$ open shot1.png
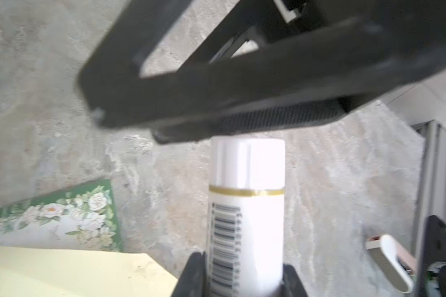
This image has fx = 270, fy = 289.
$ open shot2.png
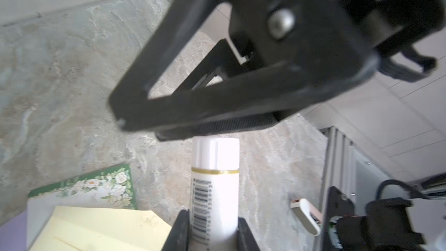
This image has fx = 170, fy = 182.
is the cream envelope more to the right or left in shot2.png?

left

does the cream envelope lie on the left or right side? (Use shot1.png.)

left

